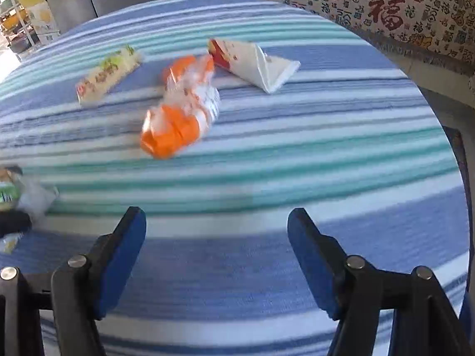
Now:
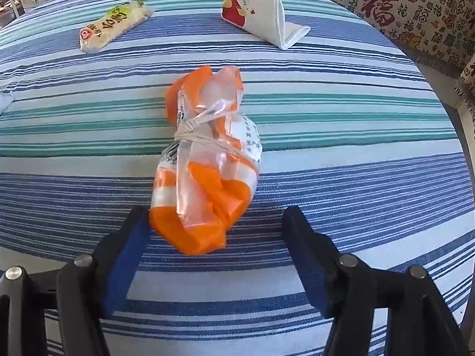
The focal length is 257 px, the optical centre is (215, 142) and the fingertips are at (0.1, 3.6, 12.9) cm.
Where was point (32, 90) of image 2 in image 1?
[38, 146]
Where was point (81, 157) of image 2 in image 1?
[84, 216]
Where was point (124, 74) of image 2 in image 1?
[118, 132]
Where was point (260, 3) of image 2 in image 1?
[240, 49]
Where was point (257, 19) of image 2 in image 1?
[240, 65]
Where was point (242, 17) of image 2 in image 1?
[227, 62]
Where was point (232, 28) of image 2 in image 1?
[220, 71]
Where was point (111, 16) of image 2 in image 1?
[103, 69]
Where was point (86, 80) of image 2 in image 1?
[85, 138]
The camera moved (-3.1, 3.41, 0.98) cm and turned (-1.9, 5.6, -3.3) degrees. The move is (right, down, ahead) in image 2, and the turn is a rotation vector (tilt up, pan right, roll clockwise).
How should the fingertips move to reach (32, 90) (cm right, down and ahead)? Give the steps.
Same point in image 1: (38, 146)
Lens distortion: too large to triangulate
Depth ≈ 18.8 cm
Right of the camera ≈ -16.8 cm
Down from the camera ≈ -4.7 cm
Offset = (right, down, depth) − fingertips = (-16.8, -4.7, 18.8) − (0.1, 3.6, 12.9) = (-16.9, -8.3, 5.9) cm
Is that point where the fingertips would close? no
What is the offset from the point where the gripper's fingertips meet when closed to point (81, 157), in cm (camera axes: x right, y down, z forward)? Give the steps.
Same point in image 1: (84, 216)
Lens distortion: too large to triangulate
Depth ≈ 14.5 cm
Right of the camera ≈ -8.4 cm
Down from the camera ≈ 0.9 cm
Offset = (right, down, depth) − fingertips = (-8.4, 0.9, 14.5) − (0.1, 3.6, 12.9) = (-8.5, -2.7, 1.6) cm
Is that point where the fingertips would close? no
